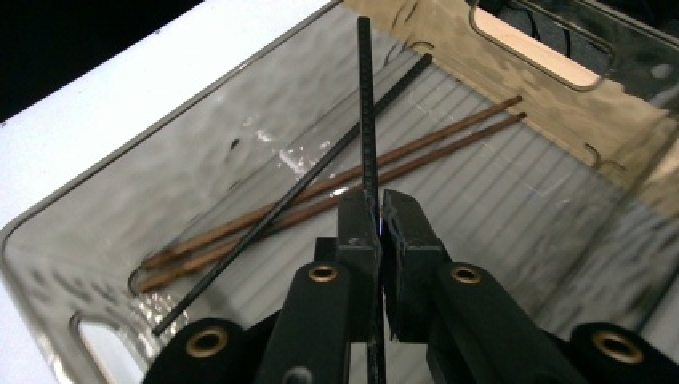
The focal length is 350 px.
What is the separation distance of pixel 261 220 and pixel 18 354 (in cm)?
14.3

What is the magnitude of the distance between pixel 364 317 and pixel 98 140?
0.243 metres

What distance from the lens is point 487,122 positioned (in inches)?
8.83

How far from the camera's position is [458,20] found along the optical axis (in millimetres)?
227

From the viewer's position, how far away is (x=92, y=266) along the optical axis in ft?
0.544

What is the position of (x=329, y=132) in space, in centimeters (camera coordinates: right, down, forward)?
(-0.7, -3.9, 22.8)

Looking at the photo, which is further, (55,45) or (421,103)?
(55,45)

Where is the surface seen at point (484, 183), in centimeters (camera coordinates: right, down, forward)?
(8.6, -0.5, 20.7)

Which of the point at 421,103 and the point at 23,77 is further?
the point at 23,77

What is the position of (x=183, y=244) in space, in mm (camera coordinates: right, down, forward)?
(-86, 29, 191)

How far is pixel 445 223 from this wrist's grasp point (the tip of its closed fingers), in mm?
100

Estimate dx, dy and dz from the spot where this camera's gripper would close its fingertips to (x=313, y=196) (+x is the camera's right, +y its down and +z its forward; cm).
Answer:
(-2.4, -0.4, 9.2)

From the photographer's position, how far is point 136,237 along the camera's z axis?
0.181 metres

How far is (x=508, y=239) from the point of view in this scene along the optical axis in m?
0.191

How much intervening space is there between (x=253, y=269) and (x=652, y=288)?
0.210 m

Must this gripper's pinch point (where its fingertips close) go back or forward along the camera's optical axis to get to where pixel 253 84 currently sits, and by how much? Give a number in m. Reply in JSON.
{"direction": "forward", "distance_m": 0.060}

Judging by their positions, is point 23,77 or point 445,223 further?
point 23,77

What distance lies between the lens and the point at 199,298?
0.187 meters

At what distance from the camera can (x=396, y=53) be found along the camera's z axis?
0.829 ft

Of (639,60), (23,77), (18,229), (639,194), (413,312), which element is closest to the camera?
(413,312)

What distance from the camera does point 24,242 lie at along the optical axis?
0.132 meters

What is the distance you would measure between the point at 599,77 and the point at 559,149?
0.045 meters

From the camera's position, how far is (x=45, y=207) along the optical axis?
0.133 metres

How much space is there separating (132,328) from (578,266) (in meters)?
0.227

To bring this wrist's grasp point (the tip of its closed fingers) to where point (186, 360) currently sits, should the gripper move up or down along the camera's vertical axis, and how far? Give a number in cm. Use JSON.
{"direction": "down", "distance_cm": 1.9}

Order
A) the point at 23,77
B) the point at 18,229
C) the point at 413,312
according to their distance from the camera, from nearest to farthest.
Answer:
the point at 413,312 < the point at 18,229 < the point at 23,77

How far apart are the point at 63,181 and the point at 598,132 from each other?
0.332m
